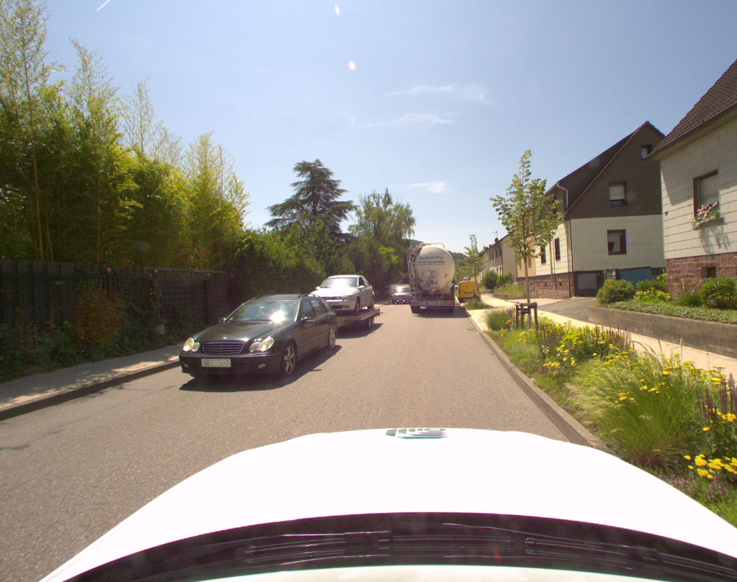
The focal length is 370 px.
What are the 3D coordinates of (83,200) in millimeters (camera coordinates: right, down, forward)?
(-5938, -1881, 8577)

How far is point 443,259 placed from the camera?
62.1 ft

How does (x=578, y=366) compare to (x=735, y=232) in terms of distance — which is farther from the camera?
(x=735, y=232)

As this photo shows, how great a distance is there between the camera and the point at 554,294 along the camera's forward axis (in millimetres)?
24735

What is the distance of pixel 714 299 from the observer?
7988 millimetres

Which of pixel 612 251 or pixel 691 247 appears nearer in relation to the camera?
pixel 691 247

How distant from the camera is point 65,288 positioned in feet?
26.3

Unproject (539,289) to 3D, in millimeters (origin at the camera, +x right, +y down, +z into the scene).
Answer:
(14180, -144, 28929)

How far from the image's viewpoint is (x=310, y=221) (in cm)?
4520

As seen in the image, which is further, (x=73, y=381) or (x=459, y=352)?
(x=459, y=352)

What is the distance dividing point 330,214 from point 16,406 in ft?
125

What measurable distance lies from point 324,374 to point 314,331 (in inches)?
55.5

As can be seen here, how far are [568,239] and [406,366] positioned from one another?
18552 mm

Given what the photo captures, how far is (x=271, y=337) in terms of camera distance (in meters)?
6.71

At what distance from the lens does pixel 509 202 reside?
9679 millimetres

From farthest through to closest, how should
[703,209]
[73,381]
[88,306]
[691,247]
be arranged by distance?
[691,247]
[703,209]
[88,306]
[73,381]

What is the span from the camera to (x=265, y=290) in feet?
49.7

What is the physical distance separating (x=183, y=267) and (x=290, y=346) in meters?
6.73

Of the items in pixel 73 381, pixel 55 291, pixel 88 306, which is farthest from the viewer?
pixel 88 306

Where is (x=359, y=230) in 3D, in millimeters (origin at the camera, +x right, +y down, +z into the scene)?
(-918, -8633, 54021)

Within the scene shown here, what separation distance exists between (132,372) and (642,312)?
11.3m

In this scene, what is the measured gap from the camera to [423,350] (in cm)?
888

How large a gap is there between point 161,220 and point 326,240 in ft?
87.5
